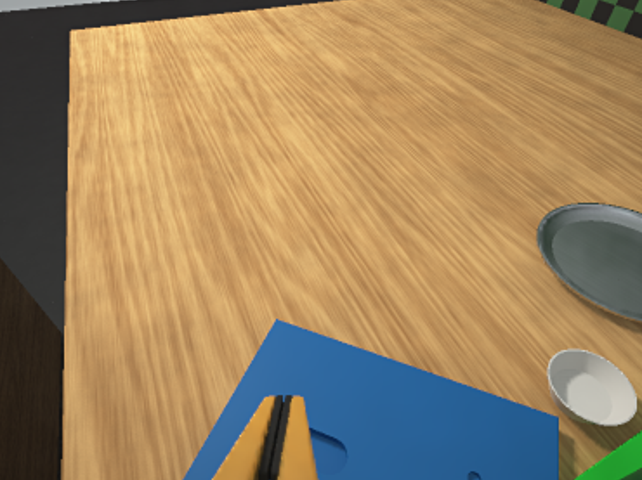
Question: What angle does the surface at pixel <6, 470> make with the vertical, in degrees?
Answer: 0

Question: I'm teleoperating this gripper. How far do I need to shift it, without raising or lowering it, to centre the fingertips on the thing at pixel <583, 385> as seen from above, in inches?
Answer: 8

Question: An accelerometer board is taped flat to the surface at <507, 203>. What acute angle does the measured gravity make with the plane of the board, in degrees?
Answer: 90

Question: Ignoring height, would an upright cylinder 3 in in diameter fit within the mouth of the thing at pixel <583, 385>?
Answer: No.

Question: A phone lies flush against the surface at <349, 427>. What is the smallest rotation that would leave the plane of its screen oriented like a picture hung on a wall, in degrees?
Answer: 90

